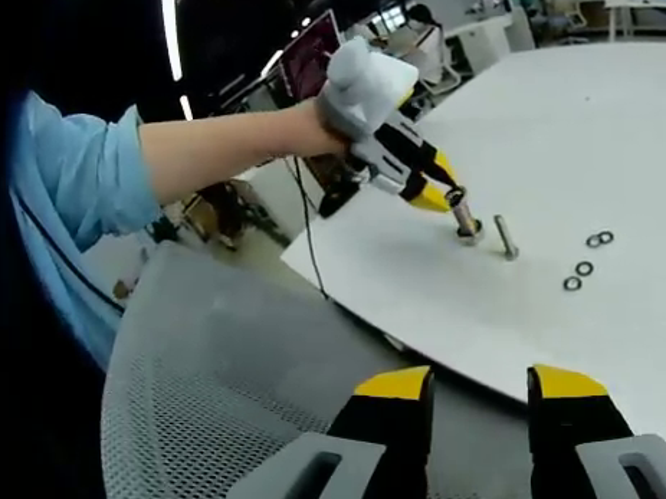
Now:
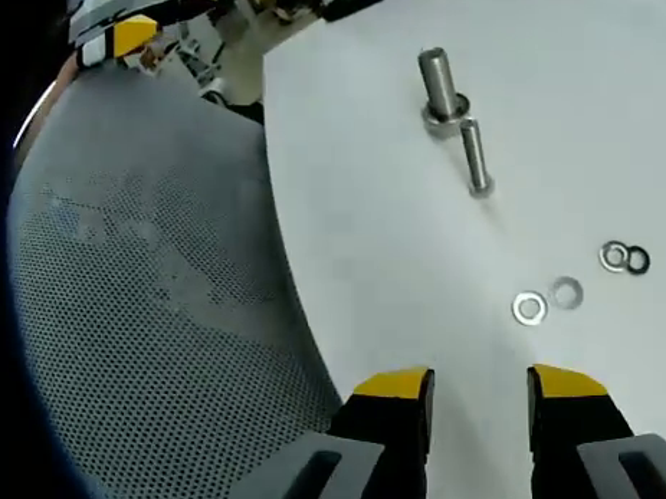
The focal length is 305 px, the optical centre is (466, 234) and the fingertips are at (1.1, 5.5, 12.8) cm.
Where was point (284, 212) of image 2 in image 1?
[390, 329]
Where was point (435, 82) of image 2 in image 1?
[460, 213]
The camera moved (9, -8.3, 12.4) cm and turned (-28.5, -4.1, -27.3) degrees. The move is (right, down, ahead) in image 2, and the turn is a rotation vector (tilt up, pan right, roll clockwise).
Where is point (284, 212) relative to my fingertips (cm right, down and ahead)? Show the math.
Match in image 1: (390, 329)
Lens distortion: too large to triangulate
Depth ≈ 22.2 cm
Right of the camera ≈ -15.3 cm
Down from the camera ≈ -1.8 cm
From the fingertips = (right, down, depth) - fingertips = (-15.3, -1.8, 22.2) - (1.1, 5.5, 12.8) = (-16.4, -7.3, 9.4) cm
Would closing now pinch that exact spot? no
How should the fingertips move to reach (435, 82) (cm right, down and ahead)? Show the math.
Match in image 1: (460, 213)
Lens distortion: noticeable, but triangulation still works here
Without the rotation = (460, 213) rotated by (28.5, 4.1, 27.3) degrees = (535, 52)
Parallax in x = 535 - 435 = 100 px
Pixels from centre = 535 - 466 = 69 px
Depth = (focal length · move right - pixels from centre · move ahead) / parallax = (305 · 9 - 69 · 12.4) / 100 = (2745 - 855.6) / 100 = 1889.4 / 100 = 18.9 cm
Right of the camera ≈ -2.1 cm
Down from the camera ≈ -10.4 cm
From the fingertips = (right, down, depth) - fingertips = (-2.1, -10.4, 18.9) - (1.1, 5.5, 12.8) = (-3.2, -15.9, 6.1) cm
Would closing now pinch that exact spot? no
